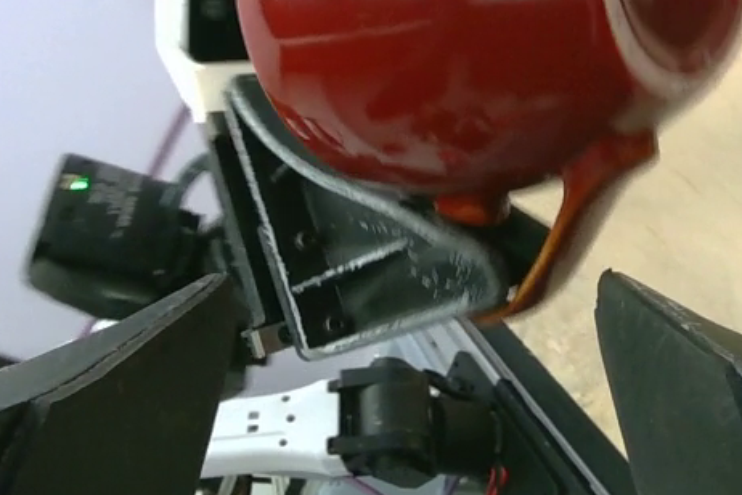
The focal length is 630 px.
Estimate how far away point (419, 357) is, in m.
0.721
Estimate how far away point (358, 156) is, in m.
0.148
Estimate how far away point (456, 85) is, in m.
0.121
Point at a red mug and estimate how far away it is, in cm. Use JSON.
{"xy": [482, 0], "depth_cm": 11.0}
